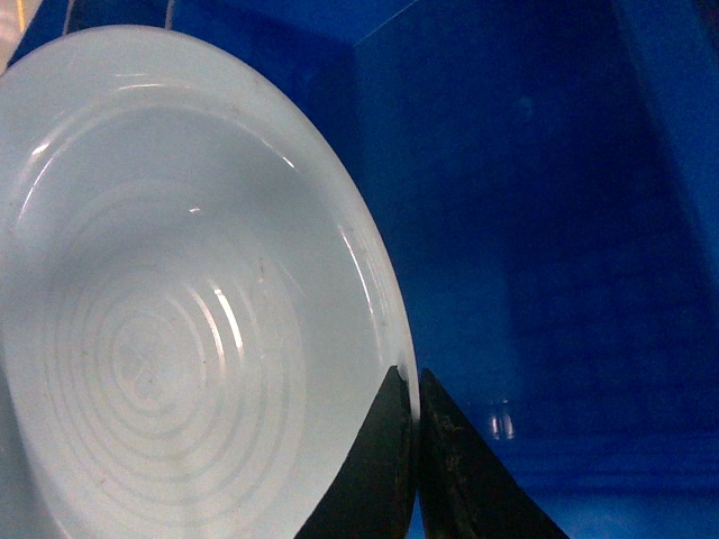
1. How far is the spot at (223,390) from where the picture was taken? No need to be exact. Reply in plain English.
Approximately 12 centimetres.
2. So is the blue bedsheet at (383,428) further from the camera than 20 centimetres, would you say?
No blue bedsheet in view, so I can't say.
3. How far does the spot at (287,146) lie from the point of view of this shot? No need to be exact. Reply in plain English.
The spot at (287,146) sits about 10 centimetres away.
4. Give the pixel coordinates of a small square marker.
I can't see the small square marker here.
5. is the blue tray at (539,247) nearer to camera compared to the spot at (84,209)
no
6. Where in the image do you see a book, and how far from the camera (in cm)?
I'd need a view that shows the book, and this one doesn't.
